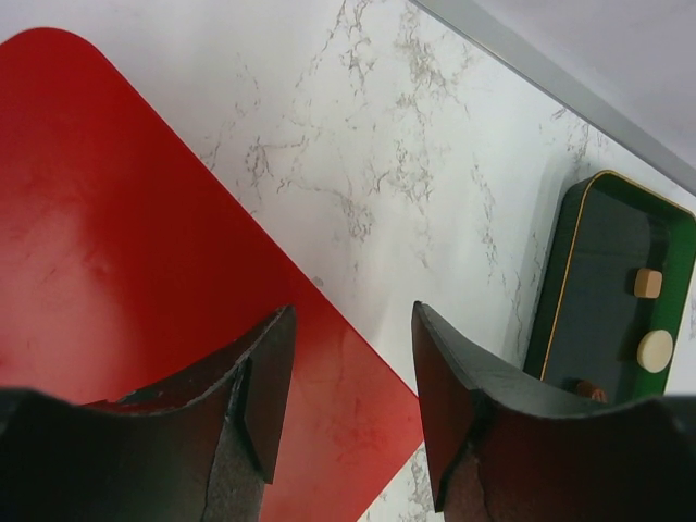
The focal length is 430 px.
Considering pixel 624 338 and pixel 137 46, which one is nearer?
pixel 137 46

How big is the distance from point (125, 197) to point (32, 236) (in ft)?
0.085

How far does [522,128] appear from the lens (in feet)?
0.981

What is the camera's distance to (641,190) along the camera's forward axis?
33.7 centimetres

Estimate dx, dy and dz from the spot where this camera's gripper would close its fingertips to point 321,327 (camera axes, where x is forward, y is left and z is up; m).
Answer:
(0.010, 0.011, -0.006)

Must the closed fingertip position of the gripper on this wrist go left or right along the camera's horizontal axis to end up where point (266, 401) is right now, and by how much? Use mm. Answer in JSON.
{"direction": "left", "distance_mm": 20}

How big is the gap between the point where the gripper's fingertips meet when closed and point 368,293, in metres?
0.107

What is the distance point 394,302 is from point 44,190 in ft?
0.627

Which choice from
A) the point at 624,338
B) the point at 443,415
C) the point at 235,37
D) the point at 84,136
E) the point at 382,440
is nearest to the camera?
the point at 443,415

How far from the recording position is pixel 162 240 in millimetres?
132

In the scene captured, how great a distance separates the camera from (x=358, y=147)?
0.241m

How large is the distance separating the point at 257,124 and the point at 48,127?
0.109m

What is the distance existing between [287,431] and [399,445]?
0.054m

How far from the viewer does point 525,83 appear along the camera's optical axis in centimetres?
29.5

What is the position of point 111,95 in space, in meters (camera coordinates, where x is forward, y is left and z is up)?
(0.121, 0.069, 0.048)

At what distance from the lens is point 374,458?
17.9cm

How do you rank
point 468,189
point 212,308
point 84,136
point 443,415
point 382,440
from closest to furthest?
point 443,415
point 84,136
point 212,308
point 382,440
point 468,189

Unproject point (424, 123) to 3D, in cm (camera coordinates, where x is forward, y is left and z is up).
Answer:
(26.0, -4.3, 8.5)

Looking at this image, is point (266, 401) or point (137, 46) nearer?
point (266, 401)

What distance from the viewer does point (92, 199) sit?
4.79 inches

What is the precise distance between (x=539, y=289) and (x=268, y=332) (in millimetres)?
269

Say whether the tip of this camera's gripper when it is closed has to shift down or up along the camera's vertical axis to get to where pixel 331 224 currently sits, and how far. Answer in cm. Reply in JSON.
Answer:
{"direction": "up", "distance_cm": 4.0}

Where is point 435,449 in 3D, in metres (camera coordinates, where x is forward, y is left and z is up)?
(0.108, -0.021, -0.048)

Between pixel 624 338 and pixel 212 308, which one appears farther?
pixel 624 338

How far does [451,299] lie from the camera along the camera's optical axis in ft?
0.942

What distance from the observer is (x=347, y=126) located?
9.31 inches

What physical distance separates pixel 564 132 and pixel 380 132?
16.4 cm
